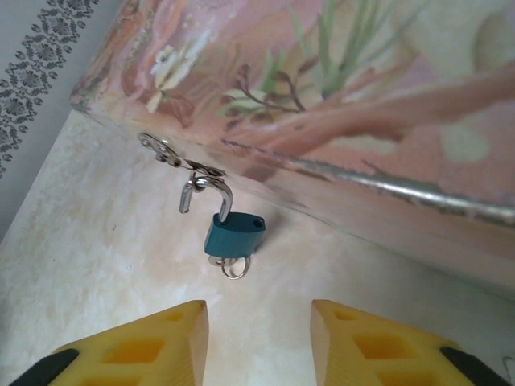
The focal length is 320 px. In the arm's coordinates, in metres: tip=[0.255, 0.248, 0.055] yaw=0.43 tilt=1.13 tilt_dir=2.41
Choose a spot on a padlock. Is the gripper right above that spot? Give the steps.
Padlock: pixel (233, 235)
Where the gripper would land: (333, 331)
Error right in the image ≈ -0.031 m
Error up in the image ≈ 0.041 m
Image right, in the arm's axes = (cos(yaw), sin(yaw)) = (cos(0.43), sin(0.43)) = (0.909, 0.417)
Image up, in the arm's axes = (-sin(yaw), cos(yaw)) = (-0.417, 0.909)
Move = error right * image right + error up * image up = -0.031 * (0.909, 0.417) + 0.041 * (-0.417, 0.909) = (-0.045, 0.024) m
New position = tip + move = (0.255, 0.248) + (-0.045, 0.024) = (0.210, 0.272) m
Distance to move = sqrt((-0.045)^2 + 0.024^2) = 0.051 m
Lined up (within 0.02 m)? 0.051 >= 0.02, so no
